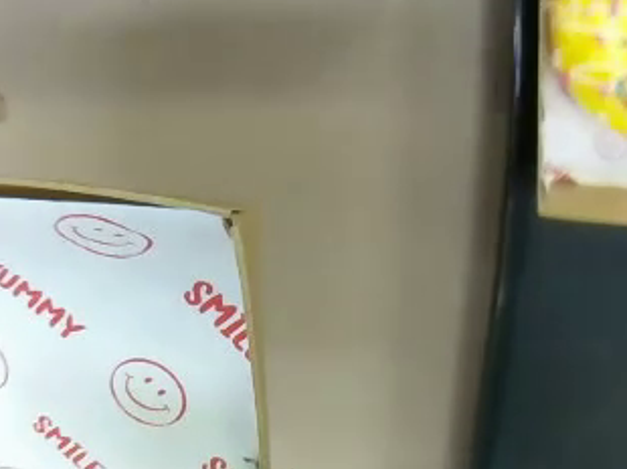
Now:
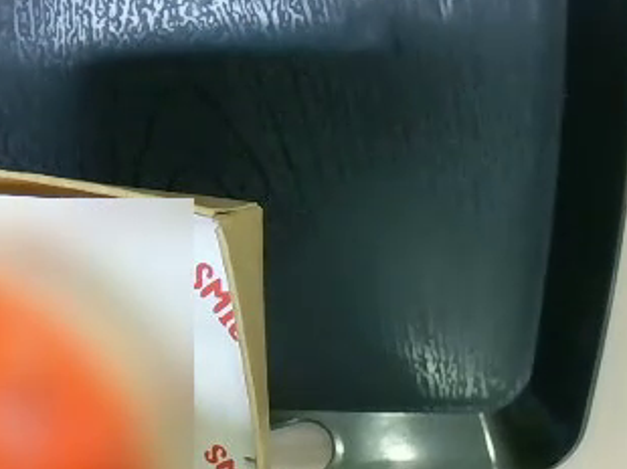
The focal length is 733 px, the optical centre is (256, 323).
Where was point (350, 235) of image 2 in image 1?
out of view
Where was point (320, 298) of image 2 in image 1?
out of view
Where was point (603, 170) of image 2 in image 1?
out of view
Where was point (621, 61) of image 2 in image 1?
out of view
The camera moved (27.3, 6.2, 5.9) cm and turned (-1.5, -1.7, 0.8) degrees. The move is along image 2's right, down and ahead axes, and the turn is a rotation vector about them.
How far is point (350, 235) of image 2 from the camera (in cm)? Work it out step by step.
Same point in image 1: out of view, so can't triangulate
Estimated depth ≈ 27.2 cm
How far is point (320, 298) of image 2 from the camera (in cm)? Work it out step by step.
Same point in image 1: out of view, so can't triangulate
Estimated depth ≈ 28.5 cm
